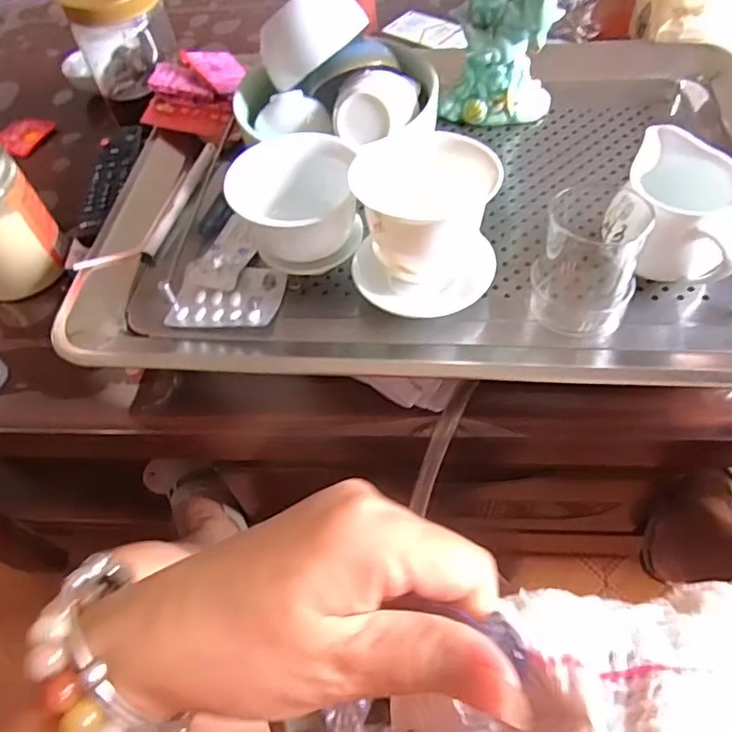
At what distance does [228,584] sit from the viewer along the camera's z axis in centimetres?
16.3

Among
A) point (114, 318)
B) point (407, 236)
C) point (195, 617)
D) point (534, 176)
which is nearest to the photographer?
point (195, 617)

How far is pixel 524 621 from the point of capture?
18.2 centimetres

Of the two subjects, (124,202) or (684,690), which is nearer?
(684,690)

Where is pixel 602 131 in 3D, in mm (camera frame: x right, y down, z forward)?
(206, -204, 498)

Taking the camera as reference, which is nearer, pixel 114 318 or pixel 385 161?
pixel 385 161

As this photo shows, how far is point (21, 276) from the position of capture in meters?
0.495

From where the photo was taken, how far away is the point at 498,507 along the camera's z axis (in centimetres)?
66.0

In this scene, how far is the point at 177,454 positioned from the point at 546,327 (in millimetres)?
484

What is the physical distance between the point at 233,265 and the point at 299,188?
2.97 inches

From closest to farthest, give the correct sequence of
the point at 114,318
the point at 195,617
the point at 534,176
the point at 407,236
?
the point at 195,617, the point at 407,236, the point at 114,318, the point at 534,176

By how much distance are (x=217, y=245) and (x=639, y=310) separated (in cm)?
31.7

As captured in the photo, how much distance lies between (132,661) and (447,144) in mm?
326

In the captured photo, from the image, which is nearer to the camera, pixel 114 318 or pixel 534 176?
pixel 114 318

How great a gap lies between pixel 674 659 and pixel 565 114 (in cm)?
47.8

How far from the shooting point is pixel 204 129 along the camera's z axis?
521 mm

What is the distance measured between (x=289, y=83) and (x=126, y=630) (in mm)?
419

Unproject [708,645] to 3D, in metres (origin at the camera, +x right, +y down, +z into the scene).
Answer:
(0.110, 0.090, 0.184)

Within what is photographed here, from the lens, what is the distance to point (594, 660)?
6.83 inches

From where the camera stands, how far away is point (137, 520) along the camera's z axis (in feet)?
3.298

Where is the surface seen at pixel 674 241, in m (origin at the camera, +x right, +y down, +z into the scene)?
(0.195, -0.079, 0.361)

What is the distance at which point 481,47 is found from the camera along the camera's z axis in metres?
0.450

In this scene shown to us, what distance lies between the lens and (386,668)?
0.517ft
